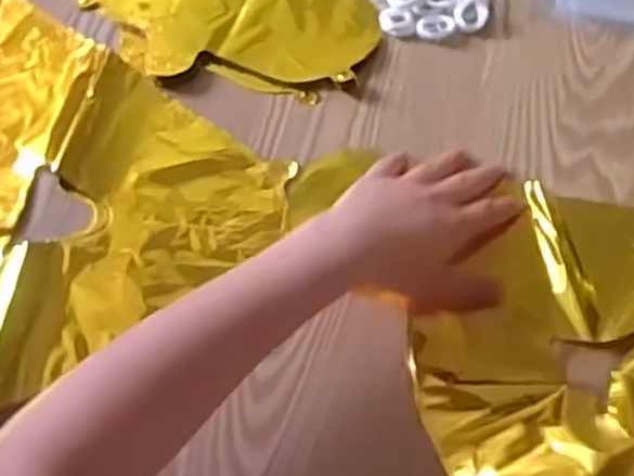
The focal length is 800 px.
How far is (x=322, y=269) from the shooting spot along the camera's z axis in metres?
0.467

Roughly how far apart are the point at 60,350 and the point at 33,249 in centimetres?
7.5

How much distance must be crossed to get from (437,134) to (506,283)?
0.121 m

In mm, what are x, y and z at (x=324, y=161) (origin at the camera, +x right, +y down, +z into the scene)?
(5, -56, 579)

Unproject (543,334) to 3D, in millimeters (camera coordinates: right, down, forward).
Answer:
(141, 59, 514)

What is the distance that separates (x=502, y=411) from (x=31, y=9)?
481 millimetres

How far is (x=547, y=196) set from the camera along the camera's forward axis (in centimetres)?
54.6

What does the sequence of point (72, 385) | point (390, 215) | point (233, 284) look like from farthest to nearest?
point (390, 215) > point (233, 284) > point (72, 385)

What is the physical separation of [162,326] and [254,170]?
18.8cm

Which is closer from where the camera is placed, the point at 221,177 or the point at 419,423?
the point at 419,423

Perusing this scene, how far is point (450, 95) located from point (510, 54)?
62 mm

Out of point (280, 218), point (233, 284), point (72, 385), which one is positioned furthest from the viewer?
point (280, 218)

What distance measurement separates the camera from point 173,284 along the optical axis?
54.7 centimetres

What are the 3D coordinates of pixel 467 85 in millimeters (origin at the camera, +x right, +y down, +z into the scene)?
(114, -116, 602)

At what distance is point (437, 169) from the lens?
21.51 inches

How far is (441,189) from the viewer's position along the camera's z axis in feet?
1.714

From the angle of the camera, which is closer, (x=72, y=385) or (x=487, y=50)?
(x=72, y=385)

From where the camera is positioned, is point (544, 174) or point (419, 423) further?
point (544, 174)

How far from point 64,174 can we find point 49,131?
4.5cm

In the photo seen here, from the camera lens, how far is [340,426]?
19.79 inches

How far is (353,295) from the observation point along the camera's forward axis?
525 mm

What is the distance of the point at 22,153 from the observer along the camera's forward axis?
1.914ft

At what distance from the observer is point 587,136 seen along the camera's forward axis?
1.907 ft
